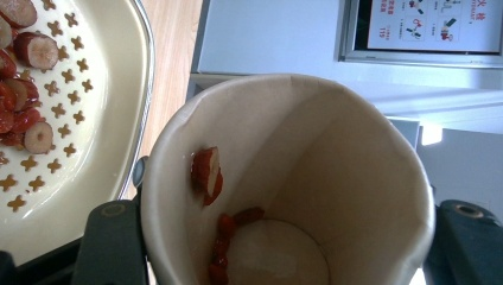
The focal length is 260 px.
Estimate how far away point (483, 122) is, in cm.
167.2
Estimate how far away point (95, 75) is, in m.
0.147
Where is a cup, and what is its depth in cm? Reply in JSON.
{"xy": [332, 154], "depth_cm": 10.4}
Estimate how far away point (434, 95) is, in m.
1.390
